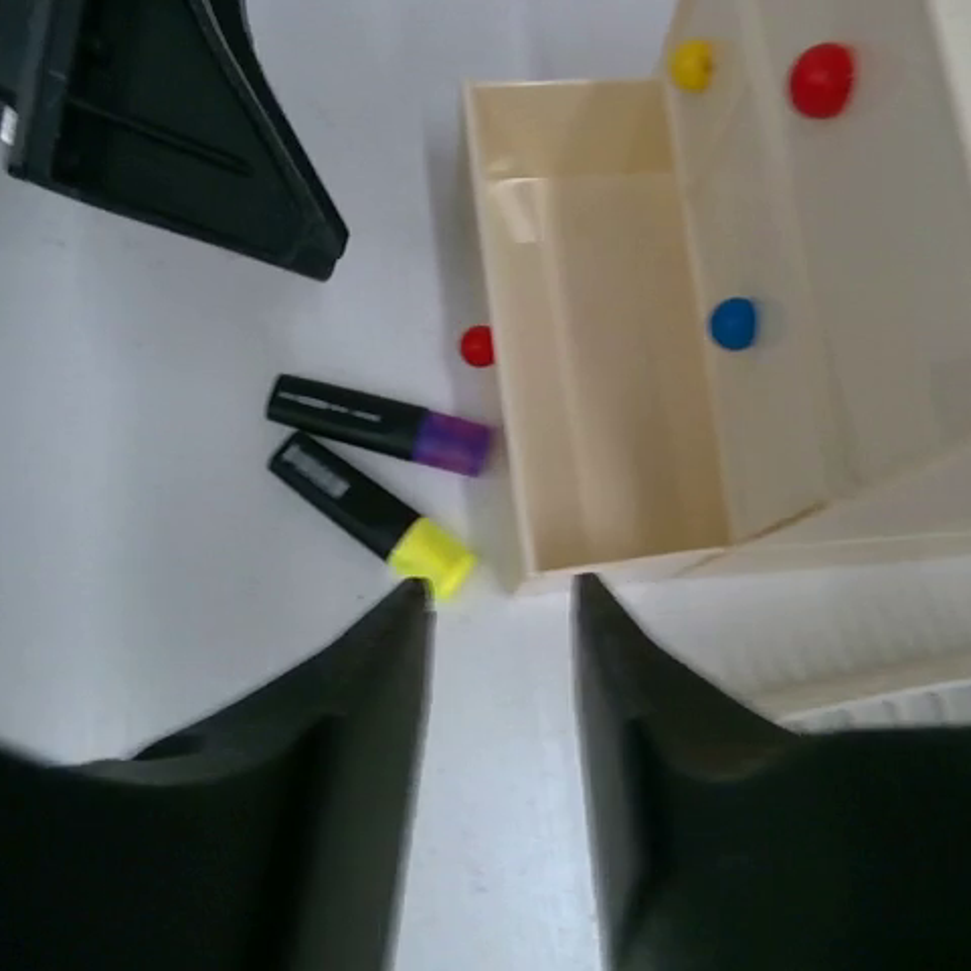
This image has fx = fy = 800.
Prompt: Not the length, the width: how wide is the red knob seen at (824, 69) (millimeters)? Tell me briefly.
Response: The width of the red knob seen at (824, 69) is 17 millimeters.

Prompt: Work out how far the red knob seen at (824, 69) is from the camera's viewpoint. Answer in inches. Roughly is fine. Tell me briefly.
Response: In camera coordinates, the red knob seen at (824, 69) has a depth of 8 inches.

